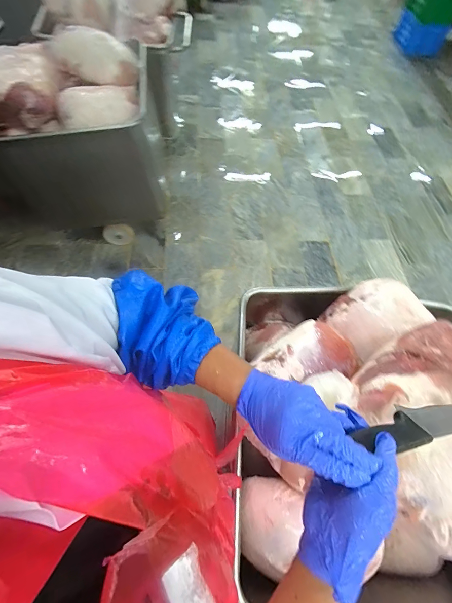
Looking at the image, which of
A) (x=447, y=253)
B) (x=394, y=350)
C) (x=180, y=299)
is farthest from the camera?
(x=447, y=253)

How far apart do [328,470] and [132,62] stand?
1.53 m

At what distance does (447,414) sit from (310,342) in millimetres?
297

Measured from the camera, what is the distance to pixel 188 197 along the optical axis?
1863 mm

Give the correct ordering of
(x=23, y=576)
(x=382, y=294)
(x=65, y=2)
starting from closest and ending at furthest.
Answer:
1. (x=23, y=576)
2. (x=382, y=294)
3. (x=65, y=2)

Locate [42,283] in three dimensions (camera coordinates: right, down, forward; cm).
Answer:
(-16.1, -1.6, 24.7)

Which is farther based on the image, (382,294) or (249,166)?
(249,166)

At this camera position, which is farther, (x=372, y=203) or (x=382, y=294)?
(x=372, y=203)

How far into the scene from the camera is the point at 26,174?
1.03 metres

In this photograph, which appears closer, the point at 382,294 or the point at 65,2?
the point at 382,294

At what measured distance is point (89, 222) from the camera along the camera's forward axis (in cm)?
139.3

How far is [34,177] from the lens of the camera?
3.438ft

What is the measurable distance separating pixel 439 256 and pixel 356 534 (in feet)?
6.62

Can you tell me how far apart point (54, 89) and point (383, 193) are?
2.21 meters

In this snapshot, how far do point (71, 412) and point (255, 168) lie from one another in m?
2.29

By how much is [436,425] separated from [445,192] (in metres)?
2.45

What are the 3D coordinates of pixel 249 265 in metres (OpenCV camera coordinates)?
(0.138, -0.216, 1.686)

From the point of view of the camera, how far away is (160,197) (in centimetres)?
132.1

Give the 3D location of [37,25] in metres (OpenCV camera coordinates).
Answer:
(-0.772, -1.131, 1.156)

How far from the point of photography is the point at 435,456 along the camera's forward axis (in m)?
0.41

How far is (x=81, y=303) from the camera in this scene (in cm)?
27.4

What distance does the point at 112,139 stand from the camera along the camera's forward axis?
1.07 m

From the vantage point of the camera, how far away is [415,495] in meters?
0.42
